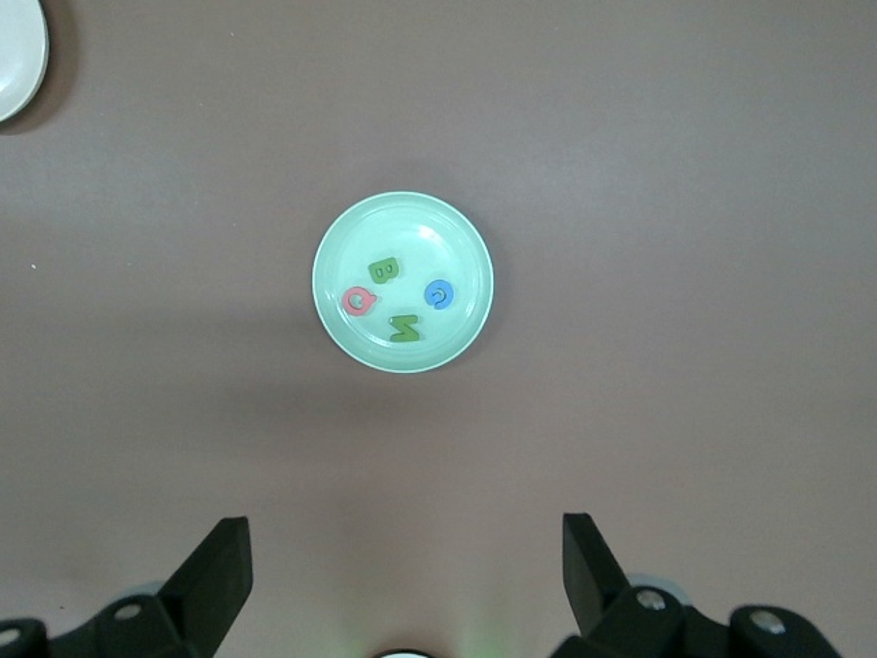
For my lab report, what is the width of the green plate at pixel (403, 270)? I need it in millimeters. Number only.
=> 196
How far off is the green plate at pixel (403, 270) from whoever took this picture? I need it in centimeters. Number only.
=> 59.9
